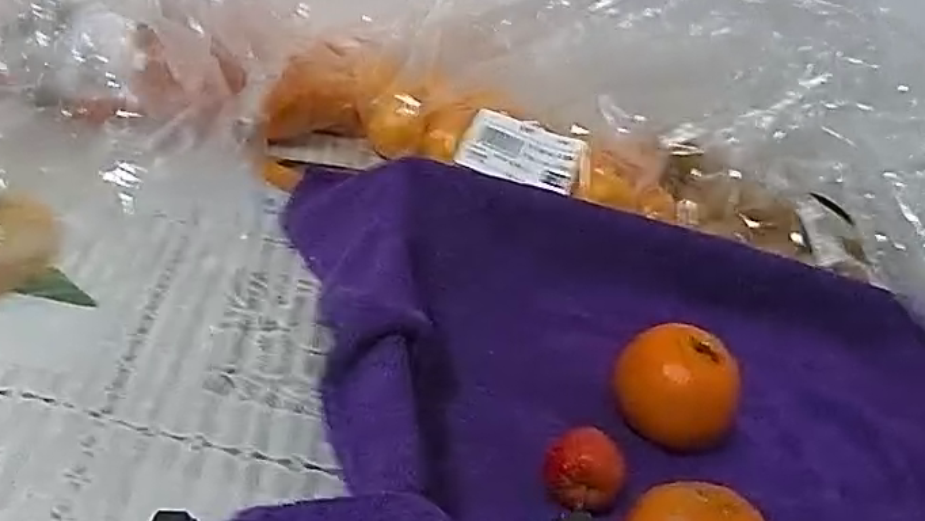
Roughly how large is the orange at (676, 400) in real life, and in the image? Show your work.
Real span ~ 4.1 cm
Edges: (676, 323), (676, 449)
Span in the image = 449 - 323 = 126 px
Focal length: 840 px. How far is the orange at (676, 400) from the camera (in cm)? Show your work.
Distance = focal length * real span / span in the image = 840 * 4.1 / 126 = 27.3 cm
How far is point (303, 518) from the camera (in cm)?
16.5
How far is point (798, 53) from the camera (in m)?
0.417
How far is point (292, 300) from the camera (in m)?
0.296
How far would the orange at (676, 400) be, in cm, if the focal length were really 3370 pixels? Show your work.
Distance = focal length * real span / span in the image = 3370 * 4.1 / 126 = 109.7 cm
